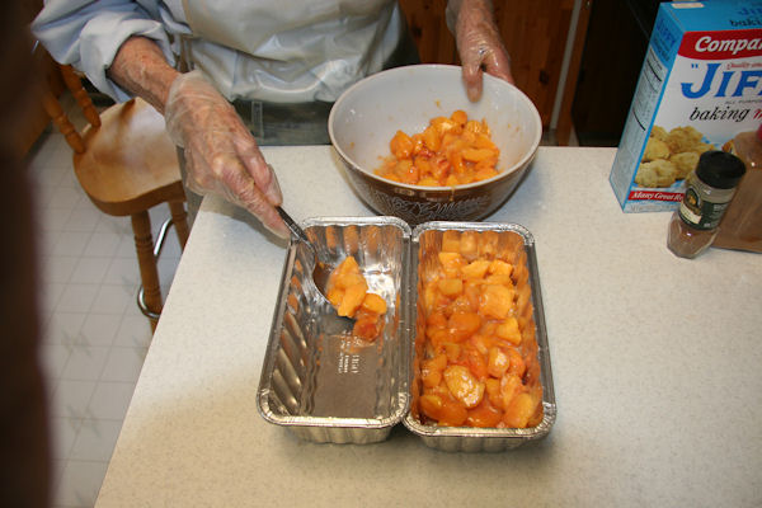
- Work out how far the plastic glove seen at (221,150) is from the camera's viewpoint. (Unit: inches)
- 27.7 inches
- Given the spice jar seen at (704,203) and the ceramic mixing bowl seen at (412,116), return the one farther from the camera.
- the ceramic mixing bowl
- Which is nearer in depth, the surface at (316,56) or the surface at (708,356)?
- the surface at (708,356)
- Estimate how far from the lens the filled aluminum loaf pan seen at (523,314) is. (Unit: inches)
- 26.2 inches
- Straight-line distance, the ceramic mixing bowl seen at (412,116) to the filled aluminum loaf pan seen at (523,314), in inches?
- 10.6 inches
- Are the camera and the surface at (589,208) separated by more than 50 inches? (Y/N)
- N
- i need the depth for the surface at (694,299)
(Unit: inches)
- 27.6 inches
